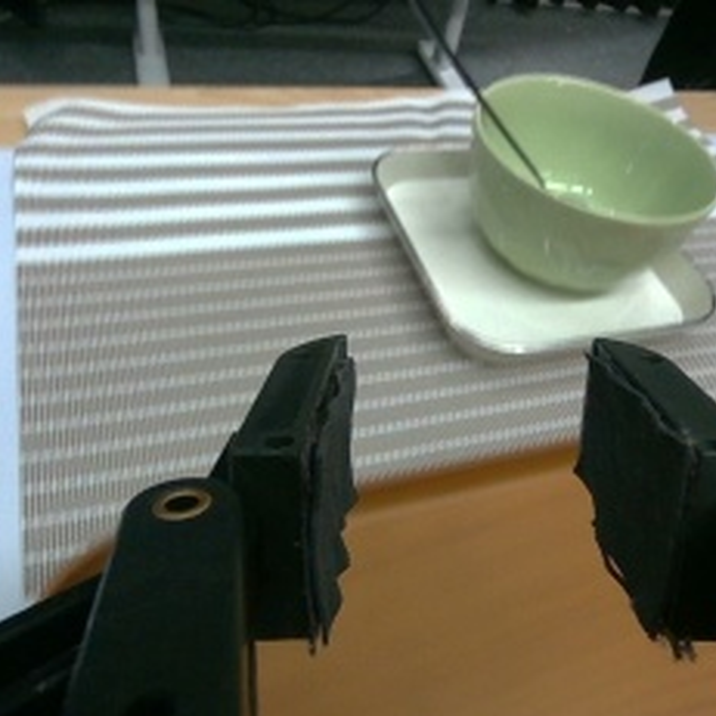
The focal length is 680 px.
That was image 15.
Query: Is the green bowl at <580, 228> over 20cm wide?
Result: Nope.
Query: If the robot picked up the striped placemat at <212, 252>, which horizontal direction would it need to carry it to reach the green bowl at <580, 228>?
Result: right
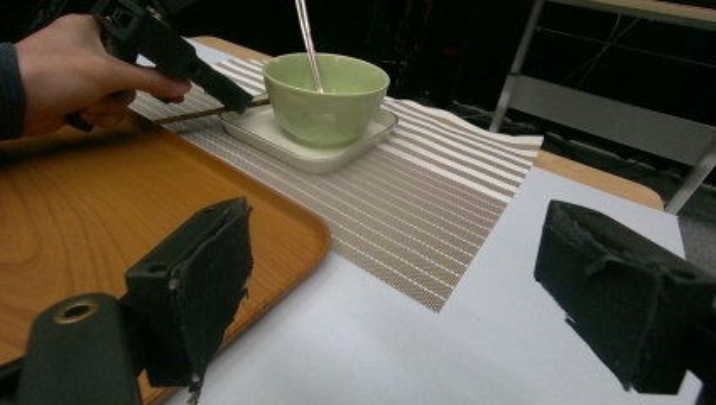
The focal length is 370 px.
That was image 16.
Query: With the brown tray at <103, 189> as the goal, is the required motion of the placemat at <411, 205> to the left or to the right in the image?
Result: left
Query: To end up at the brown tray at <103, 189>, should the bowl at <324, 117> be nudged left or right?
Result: left
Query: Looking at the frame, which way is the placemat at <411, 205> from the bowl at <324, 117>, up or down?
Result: down
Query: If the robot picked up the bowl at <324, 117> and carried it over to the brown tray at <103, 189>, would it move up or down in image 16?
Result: down
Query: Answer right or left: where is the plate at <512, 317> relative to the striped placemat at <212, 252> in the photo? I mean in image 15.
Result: right
